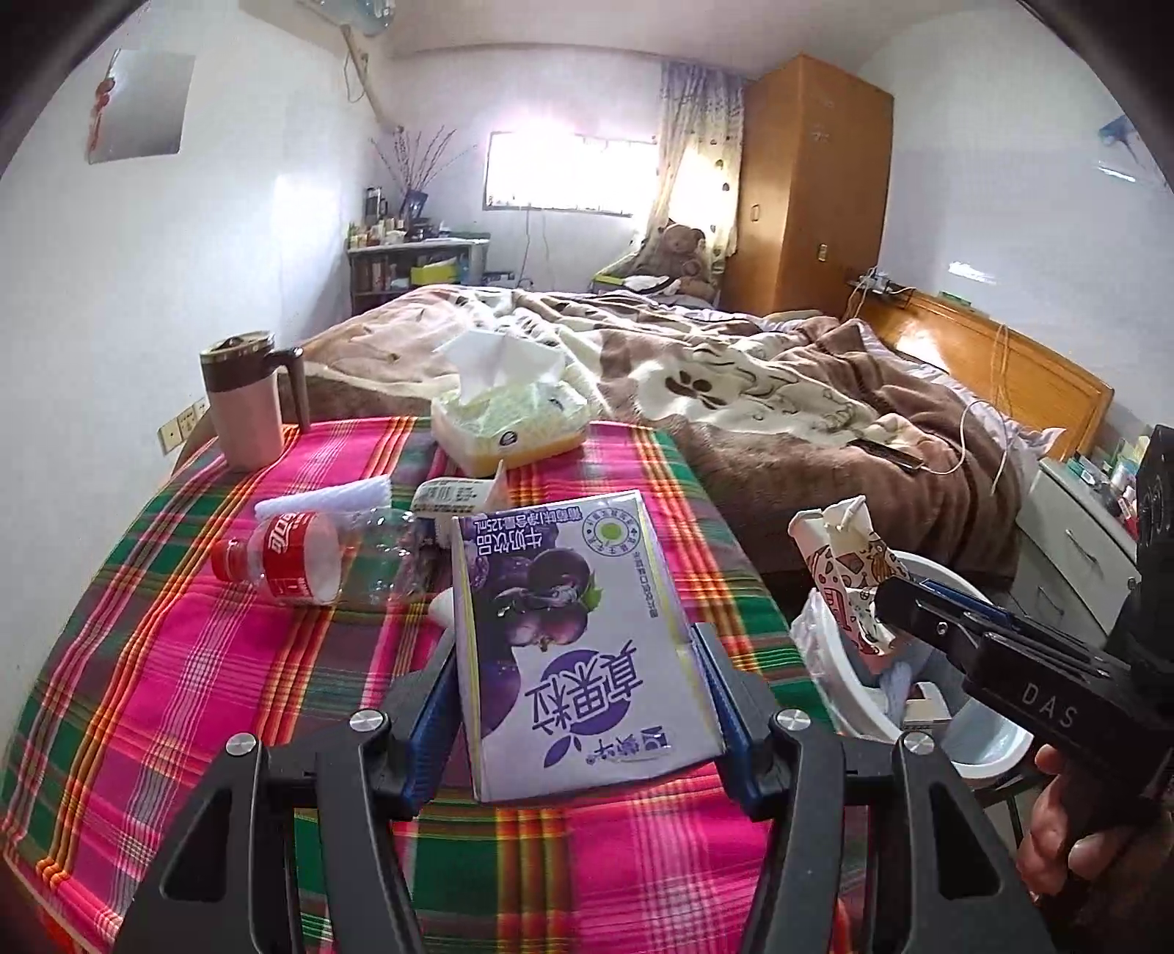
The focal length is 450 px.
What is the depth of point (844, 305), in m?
1.741
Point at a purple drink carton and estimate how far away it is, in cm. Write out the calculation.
Position in the image: (580, 639)
Endpoints: (457, 664), (689, 627)
Apparent size = √((689 − 457)² + (664 − 627)²) = 235 px
True size ≈ 4.9 cm
Depth = focal length × true size ÷ apparent size = 450 × 4.9 ÷ 235 = 9.4 cm
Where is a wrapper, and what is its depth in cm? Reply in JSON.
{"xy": [844, 558], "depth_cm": 16.3}
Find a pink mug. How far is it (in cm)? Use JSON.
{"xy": [246, 404], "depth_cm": 34.2}
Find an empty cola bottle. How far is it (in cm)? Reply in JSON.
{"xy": [301, 558], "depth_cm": 22.1}
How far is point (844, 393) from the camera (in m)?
1.067
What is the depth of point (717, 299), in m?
2.429
